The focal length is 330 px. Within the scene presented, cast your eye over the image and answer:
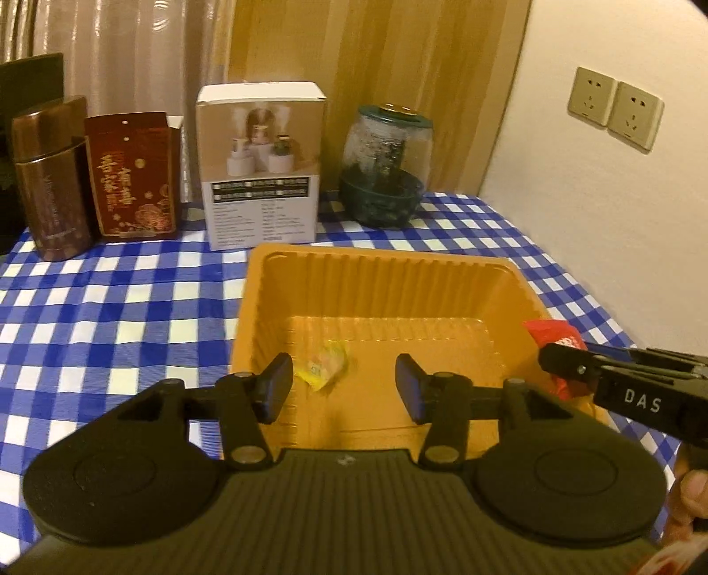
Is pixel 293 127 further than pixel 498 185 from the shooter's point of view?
No

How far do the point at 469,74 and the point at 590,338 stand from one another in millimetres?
469

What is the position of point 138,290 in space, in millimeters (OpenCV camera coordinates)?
(-222, 12, 304)

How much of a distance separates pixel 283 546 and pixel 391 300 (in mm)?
295

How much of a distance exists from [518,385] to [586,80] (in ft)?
1.83

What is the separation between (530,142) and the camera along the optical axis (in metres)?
0.51

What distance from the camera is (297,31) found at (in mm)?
354

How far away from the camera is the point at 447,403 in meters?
0.08

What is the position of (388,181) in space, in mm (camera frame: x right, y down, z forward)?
(56, -129, 416)

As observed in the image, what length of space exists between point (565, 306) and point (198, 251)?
0.50 m

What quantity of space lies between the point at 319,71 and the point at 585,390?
0.48 metres

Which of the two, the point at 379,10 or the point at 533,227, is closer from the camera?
the point at 379,10

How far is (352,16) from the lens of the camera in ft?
1.18

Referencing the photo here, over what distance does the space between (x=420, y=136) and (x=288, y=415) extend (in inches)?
14.05

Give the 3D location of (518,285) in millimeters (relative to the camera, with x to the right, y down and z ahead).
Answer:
(178, 6, 308)

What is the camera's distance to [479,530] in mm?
38

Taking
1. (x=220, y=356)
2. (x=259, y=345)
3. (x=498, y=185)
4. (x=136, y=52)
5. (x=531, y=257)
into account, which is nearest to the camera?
(x=259, y=345)

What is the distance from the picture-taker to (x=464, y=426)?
70 millimetres

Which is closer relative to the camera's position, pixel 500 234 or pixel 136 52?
pixel 500 234

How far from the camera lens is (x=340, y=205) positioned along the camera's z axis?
509mm

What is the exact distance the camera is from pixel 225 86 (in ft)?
1.03

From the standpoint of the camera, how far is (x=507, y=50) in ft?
1.48

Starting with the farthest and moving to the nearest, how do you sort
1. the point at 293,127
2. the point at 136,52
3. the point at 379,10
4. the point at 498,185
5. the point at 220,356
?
1. the point at 136,52
2. the point at 498,185
3. the point at 379,10
4. the point at 293,127
5. the point at 220,356
